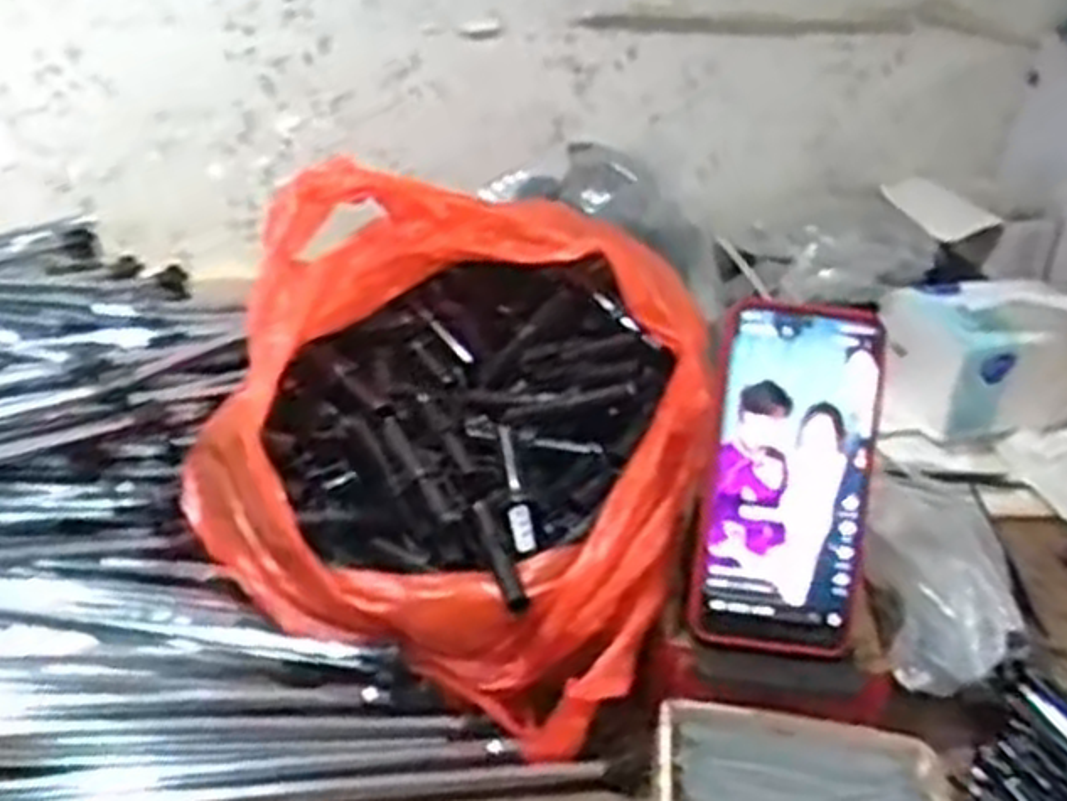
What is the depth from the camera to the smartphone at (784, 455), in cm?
56.9
